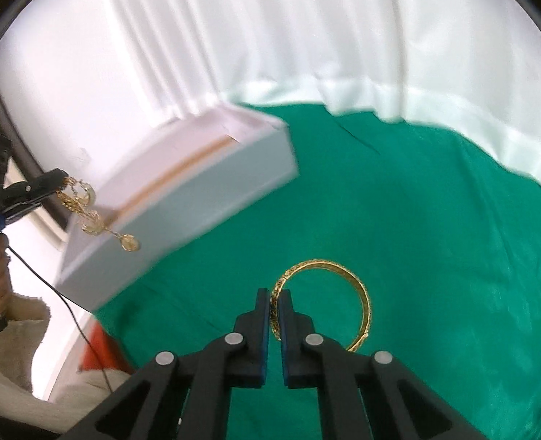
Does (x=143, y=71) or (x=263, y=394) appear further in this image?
(x=143, y=71)

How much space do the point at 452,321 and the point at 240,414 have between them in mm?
237

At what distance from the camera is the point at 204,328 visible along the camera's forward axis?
0.232 metres

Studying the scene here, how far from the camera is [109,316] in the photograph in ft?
0.921

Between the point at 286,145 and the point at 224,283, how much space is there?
22.7 cm

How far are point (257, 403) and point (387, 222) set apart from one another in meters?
0.262

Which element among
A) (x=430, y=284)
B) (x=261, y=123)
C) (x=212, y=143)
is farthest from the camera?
(x=212, y=143)

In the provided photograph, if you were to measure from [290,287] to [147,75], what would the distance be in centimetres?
118.2

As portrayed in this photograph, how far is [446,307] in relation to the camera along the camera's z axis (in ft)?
0.546

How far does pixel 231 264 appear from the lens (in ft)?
0.947

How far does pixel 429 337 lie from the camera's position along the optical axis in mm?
155

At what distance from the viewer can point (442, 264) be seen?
199 mm

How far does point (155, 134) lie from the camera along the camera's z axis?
3.150 feet

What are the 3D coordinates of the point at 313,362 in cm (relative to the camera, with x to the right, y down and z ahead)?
(1.5, 5.0, 6.6)

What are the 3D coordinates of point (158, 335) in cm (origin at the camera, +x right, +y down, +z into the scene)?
(-14.9, 14.9, 23.8)

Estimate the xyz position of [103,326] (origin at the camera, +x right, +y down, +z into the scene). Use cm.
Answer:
(-29.2, 17.8, 27.3)

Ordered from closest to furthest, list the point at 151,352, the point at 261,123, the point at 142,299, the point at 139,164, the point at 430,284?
the point at 430,284
the point at 151,352
the point at 142,299
the point at 261,123
the point at 139,164

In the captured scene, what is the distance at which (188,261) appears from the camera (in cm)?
31.3

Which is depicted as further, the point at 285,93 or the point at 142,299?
the point at 285,93

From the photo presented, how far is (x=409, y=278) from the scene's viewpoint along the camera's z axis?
0.674 ft

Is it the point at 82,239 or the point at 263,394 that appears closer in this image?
the point at 263,394

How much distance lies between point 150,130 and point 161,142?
0.738 meters

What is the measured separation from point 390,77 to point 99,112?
3.997 feet
